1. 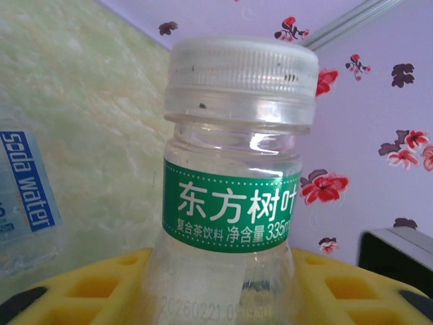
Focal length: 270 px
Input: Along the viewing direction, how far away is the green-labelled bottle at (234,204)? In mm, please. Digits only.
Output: 68
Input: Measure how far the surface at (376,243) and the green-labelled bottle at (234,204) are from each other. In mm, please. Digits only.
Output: 87
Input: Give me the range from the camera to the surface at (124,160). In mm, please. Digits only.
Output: 345
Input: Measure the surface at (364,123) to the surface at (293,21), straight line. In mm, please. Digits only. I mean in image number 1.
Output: 299
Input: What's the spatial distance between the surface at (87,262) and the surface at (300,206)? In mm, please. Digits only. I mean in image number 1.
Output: 547
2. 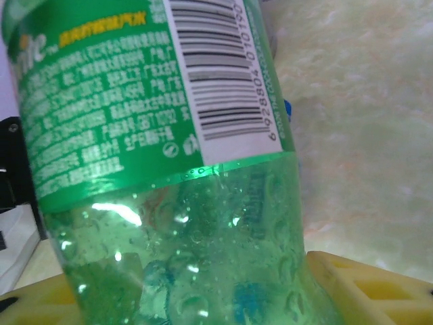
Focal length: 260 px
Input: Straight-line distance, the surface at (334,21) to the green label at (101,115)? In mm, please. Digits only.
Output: 384
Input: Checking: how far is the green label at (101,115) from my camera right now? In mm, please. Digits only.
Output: 57
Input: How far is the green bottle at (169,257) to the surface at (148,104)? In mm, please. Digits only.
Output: 35
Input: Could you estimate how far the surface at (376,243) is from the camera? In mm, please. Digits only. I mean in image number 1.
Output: 118
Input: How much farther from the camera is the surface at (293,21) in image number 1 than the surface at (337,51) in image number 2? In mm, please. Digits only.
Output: 316
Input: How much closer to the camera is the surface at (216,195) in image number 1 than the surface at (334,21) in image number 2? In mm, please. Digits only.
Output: 278
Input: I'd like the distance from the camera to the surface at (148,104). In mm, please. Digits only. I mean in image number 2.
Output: 58
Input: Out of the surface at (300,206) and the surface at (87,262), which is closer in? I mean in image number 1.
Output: surface at (87,262)
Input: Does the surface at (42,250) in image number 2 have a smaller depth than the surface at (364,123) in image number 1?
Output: yes
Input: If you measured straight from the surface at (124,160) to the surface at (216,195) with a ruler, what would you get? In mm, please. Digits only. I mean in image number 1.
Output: 302
